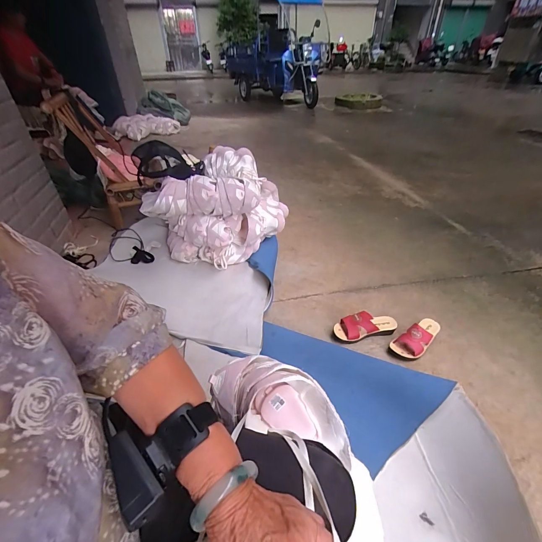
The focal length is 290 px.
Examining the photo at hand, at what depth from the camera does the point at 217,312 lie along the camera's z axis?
1028mm

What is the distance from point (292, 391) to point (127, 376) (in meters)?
0.39

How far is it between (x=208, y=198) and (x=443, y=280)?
102.8cm

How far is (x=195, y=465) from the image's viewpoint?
0.818 feet

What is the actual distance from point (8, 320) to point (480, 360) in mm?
1169

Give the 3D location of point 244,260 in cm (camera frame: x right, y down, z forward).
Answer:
(-11.1, -4.5, 125.2)

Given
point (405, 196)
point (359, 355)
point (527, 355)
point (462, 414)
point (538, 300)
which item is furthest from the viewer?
point (405, 196)

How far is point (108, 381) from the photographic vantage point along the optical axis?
274 mm

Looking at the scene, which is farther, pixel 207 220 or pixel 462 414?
pixel 207 220

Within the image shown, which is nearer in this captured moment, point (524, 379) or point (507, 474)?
point (507, 474)

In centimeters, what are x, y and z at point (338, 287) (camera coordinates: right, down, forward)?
(27.4, 6.6, 119.7)

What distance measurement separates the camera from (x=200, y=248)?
1.25 meters

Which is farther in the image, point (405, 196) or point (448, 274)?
point (405, 196)

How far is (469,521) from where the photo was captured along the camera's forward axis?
23.63 inches

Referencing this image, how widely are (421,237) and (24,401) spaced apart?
1.69 m

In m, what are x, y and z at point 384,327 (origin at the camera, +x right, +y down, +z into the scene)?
(0.384, 0.191, 0.996)

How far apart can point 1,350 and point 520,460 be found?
102.8cm

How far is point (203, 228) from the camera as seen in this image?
3.704 ft

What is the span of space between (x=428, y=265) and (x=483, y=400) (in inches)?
26.68

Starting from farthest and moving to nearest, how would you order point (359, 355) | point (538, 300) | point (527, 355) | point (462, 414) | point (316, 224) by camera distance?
1. point (316, 224)
2. point (538, 300)
3. point (527, 355)
4. point (359, 355)
5. point (462, 414)

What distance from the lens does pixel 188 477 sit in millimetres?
248

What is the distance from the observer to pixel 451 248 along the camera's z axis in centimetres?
147.7

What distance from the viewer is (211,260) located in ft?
4.11
